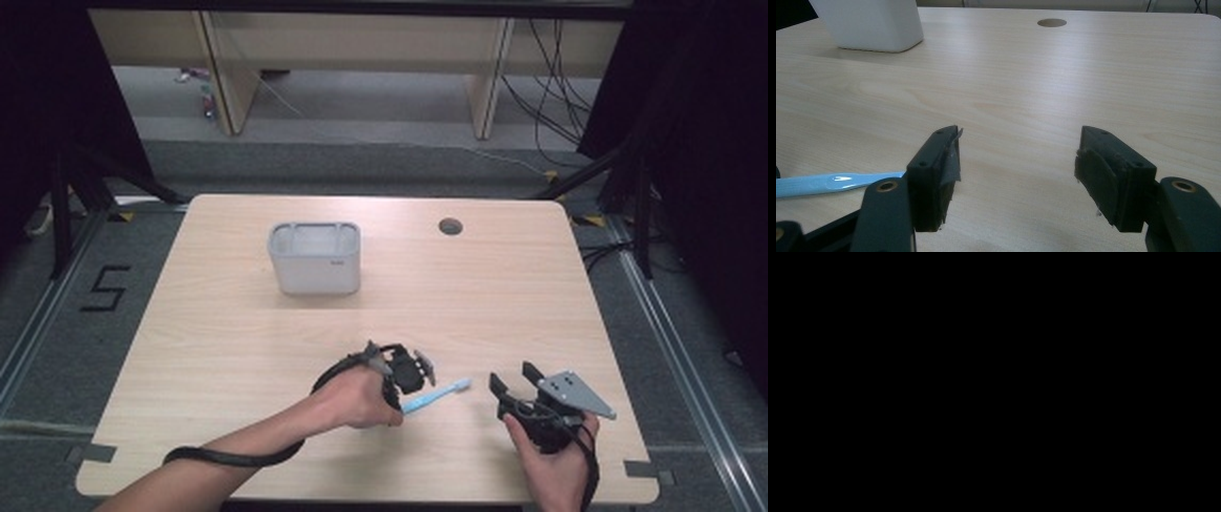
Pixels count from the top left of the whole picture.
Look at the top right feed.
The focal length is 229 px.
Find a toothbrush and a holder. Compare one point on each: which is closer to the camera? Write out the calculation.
Toothbrush: pixel (834, 184), depth ≈ 15.5 cm
Holder: pixel (871, 23), depth ≈ 30.6 cm
Comparison: 15.5 < 30.6
Closer: toothbrush
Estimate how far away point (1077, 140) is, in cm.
17.7
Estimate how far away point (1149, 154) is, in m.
0.161
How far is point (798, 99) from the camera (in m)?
0.253
